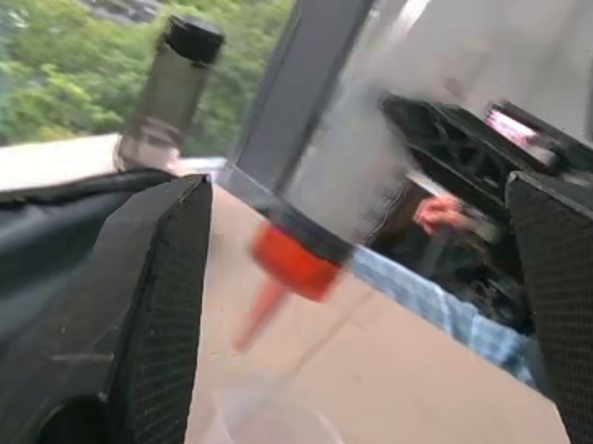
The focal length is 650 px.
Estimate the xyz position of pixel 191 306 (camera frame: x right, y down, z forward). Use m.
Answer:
(-0.014, 0.011, 0.088)

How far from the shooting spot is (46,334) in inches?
2.55

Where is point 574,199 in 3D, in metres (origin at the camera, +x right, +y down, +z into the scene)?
(0.037, -0.003, 0.086)

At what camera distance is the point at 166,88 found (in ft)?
2.285

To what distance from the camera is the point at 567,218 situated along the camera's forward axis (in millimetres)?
85

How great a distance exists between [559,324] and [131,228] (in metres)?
0.057

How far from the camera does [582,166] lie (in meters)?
0.247

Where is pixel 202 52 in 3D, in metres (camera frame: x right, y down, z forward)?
(-0.099, -0.180, 0.680)

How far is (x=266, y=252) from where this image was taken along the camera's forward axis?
10.00 inches

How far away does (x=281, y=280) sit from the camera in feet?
0.833

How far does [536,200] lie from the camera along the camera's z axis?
0.317 feet

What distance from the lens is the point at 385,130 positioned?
0.235 m

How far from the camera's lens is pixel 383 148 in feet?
0.791
